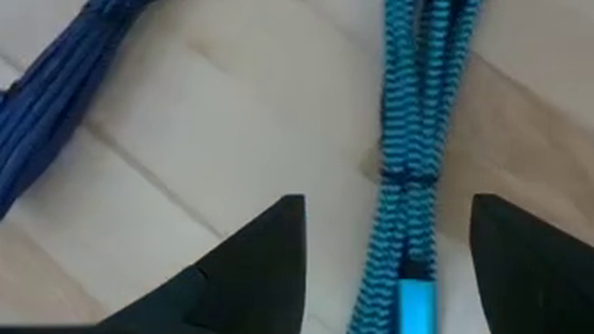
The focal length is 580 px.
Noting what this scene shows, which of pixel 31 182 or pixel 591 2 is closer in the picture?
pixel 591 2

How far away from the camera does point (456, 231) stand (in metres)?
0.16

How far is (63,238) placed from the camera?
0.669 ft

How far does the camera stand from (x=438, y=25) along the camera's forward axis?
146 mm

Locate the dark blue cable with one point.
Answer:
[107, 20]

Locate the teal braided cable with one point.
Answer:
(418, 134)

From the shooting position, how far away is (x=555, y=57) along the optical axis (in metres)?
0.15

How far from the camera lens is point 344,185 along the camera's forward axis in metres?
0.17

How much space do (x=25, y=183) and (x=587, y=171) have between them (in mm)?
167

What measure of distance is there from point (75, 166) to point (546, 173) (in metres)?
0.15

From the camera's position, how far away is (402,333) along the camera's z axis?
14.9 centimetres

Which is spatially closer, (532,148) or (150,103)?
(532,148)

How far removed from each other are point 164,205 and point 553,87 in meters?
0.12

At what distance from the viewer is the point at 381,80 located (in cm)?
16.3

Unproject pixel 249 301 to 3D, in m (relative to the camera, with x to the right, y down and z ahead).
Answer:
(-0.005, 0.016, 0.070)

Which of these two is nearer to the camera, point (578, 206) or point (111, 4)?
point (578, 206)

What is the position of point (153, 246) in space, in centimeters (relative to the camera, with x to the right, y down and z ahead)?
(-4.6, 2.5, 19.2)

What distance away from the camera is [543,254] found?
77mm

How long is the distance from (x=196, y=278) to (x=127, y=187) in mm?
127
